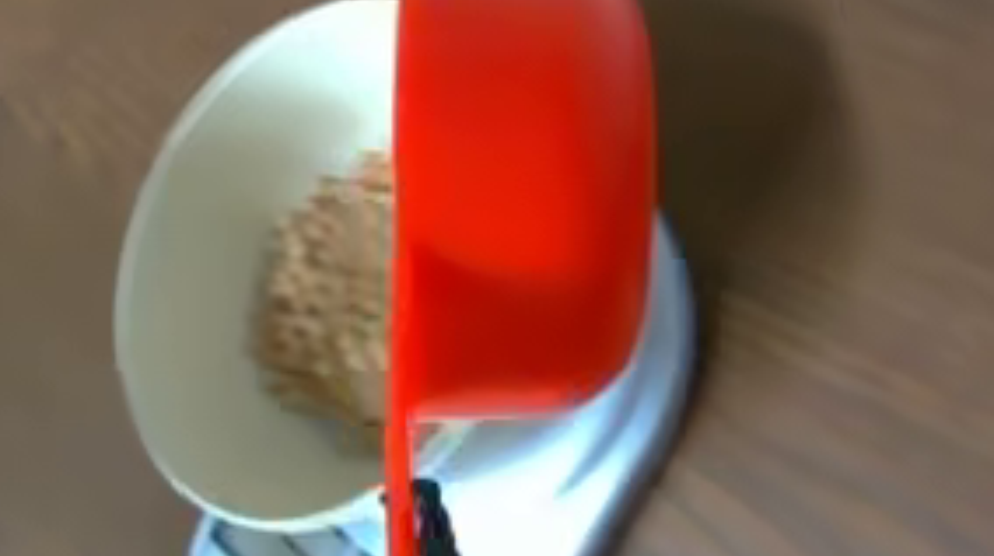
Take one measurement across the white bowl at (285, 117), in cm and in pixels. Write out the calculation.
Actual size ≈ 15.8 cm
Edge pixels: (242, 521), (259, 35)
Apparent size = √((259 − 242)² + (521 − 35)²) = 486 px
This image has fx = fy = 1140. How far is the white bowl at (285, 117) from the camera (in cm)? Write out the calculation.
Depth = focal length × actual size ÷ apparent size = 1140 × 15.8 ÷ 486 = 37.1 cm
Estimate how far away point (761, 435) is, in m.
0.353
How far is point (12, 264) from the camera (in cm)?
62.3
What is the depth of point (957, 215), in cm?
33.4
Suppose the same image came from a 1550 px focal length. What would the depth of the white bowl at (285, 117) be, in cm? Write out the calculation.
Depth = focal length × actual size ÷ apparent size = 1550 × 15.8 ÷ 486 = 50.4 cm
